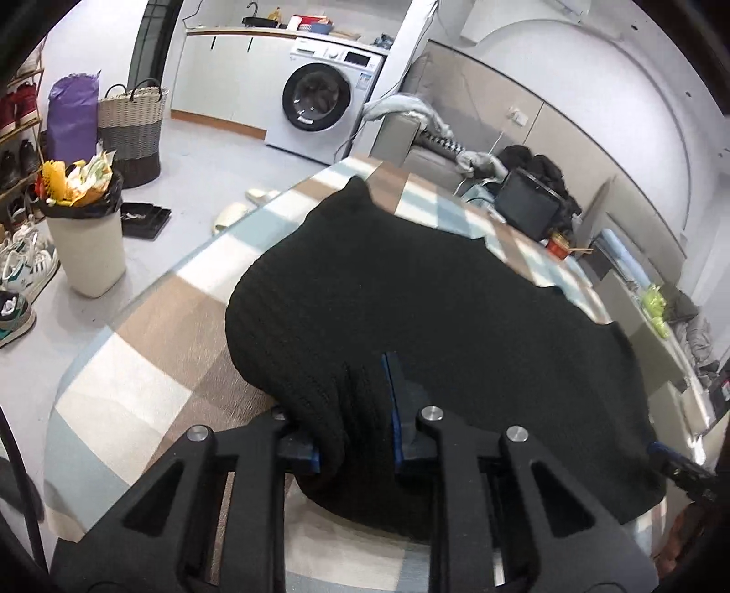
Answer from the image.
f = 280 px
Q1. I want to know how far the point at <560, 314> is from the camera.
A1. Roughly 34.9 centimeters.

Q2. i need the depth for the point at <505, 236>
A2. Roughly 56.4 centimeters.

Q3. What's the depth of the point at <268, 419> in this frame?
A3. Roughly 8.4 centimeters.

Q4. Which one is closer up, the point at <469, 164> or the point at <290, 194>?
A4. The point at <290, 194>.

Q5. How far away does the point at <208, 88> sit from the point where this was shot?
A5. Roughly 187.9 centimeters.

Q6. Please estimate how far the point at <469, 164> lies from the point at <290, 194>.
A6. Roughly 152.0 centimeters.

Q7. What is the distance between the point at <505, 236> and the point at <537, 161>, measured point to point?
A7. Roughly 191.5 centimeters.

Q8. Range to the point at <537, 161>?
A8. Roughly 178.2 centimeters.

